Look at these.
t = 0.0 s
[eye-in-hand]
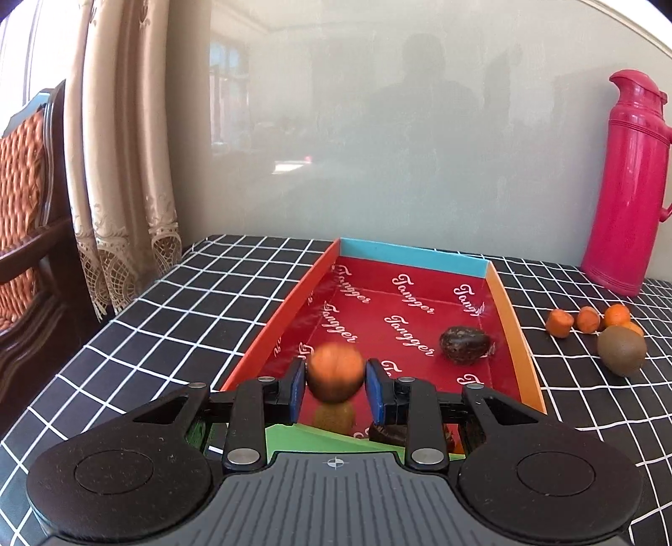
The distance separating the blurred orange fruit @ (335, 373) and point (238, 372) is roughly 58 millimeters.
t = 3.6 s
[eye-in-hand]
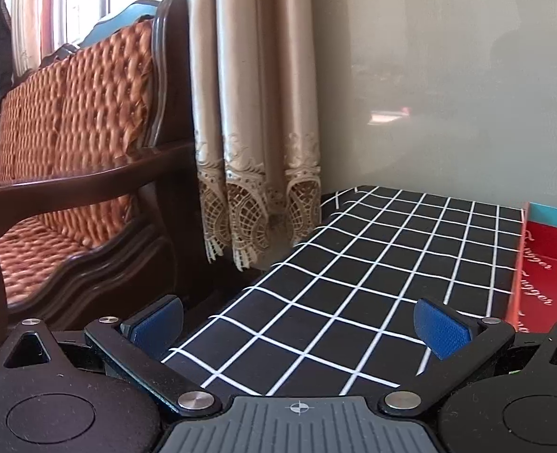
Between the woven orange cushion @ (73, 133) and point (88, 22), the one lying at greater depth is point (88, 22).
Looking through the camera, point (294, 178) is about 592 millimeters away.
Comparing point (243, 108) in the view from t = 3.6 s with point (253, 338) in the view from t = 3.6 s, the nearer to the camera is point (253, 338) in the view from t = 3.6 s.
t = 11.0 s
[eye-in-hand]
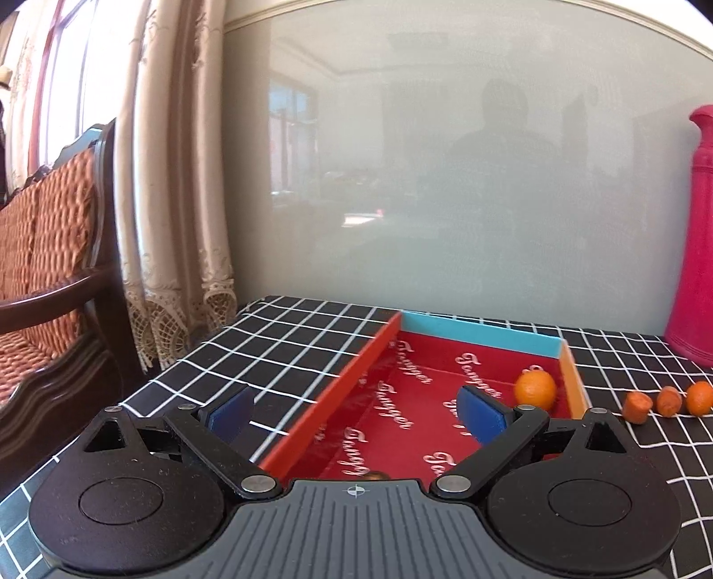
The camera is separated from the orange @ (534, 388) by 240 millimeters.
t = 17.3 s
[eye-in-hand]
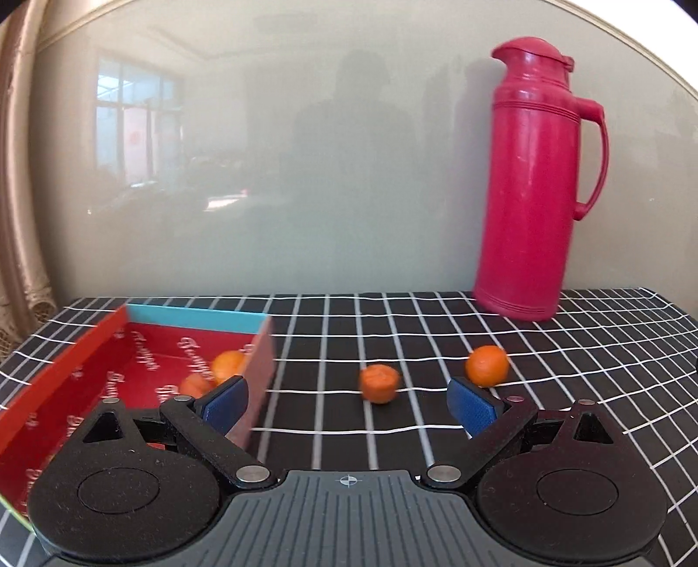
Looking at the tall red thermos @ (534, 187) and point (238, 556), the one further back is the tall red thermos @ (534, 187).
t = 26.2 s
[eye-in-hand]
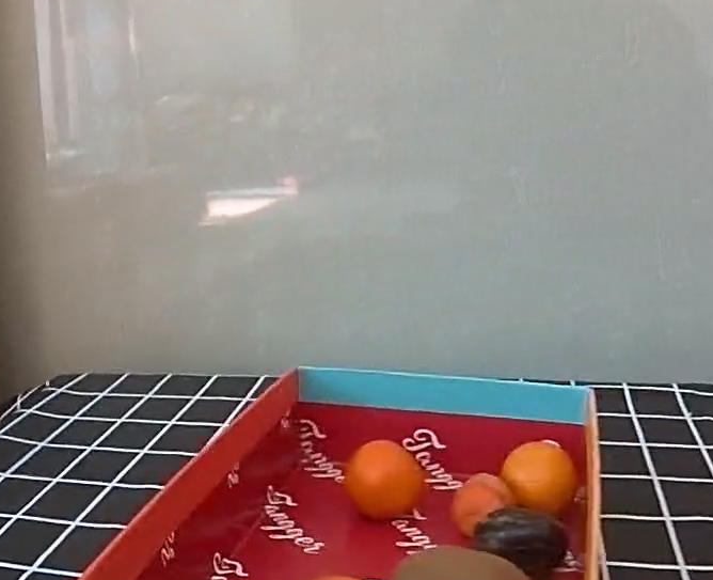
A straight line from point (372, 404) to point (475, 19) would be 316 millimeters long.
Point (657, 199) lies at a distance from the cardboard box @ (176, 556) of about 447 millimeters.
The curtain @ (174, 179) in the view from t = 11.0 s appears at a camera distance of 466 millimeters.
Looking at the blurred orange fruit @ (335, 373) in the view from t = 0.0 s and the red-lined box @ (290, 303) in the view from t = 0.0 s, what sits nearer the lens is the blurred orange fruit.
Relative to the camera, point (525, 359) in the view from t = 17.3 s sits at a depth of 310 millimeters.
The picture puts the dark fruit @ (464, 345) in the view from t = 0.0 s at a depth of 228 millimeters.
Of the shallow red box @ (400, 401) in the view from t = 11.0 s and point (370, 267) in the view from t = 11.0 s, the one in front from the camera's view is the shallow red box @ (400, 401) in the view from t = 11.0 s.
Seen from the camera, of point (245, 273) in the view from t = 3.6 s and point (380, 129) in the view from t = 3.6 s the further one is point (245, 273) in the view from t = 3.6 s.
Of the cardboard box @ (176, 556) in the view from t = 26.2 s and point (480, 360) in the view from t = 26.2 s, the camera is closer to the cardboard box @ (176, 556) in the view from t = 26.2 s.
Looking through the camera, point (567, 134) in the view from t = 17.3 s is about 293 millimeters away.
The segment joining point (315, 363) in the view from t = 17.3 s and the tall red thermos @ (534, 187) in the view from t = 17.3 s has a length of 325 millimeters.
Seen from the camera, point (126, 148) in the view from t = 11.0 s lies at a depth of 408 millimeters.
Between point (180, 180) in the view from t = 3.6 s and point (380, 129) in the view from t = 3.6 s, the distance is 372 millimeters.
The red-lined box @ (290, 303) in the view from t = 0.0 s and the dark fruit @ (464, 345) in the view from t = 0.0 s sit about 137 millimeters from each other.
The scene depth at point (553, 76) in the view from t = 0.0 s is 336 millimeters.
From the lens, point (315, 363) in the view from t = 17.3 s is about 310 millimeters away.
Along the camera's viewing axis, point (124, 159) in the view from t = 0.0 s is 421 millimeters out.
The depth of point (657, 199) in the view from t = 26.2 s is 582 millimeters.
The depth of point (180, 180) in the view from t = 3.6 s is 639 millimeters.
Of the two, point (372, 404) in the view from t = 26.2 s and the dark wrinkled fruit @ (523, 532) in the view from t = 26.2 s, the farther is point (372, 404) in the view from t = 26.2 s.
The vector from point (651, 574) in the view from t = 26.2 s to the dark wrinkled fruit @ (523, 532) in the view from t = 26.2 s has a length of 74 millimeters.
